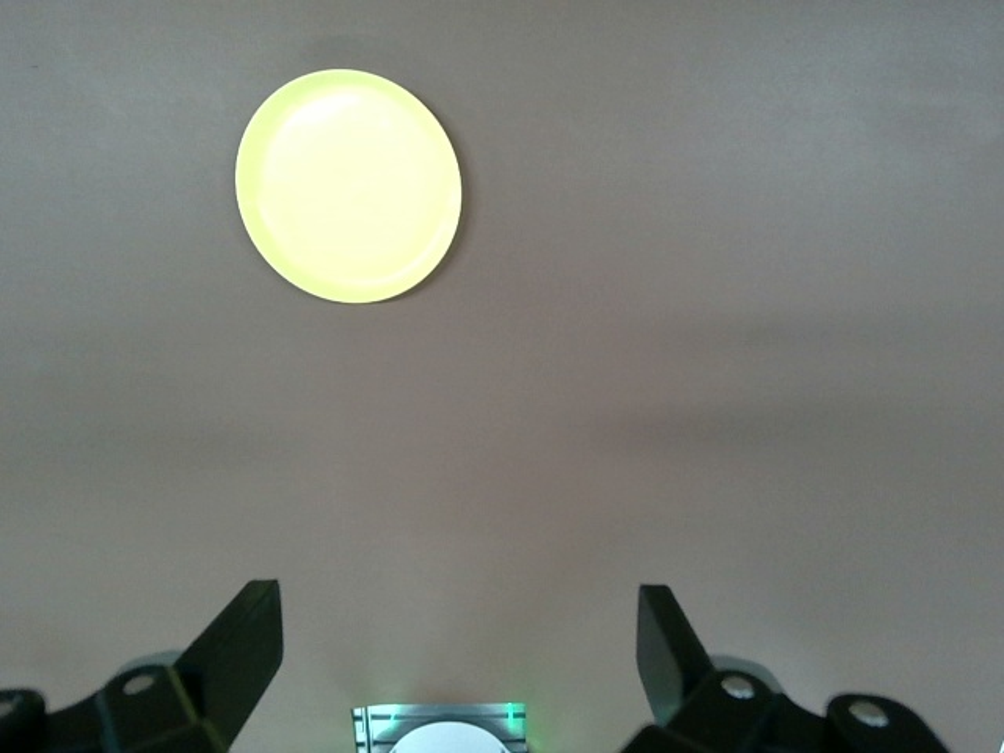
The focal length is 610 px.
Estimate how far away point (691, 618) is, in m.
0.648
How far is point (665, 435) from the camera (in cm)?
58.6
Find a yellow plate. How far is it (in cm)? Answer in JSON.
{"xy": [347, 163], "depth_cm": 50.4}
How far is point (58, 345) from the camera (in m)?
0.545
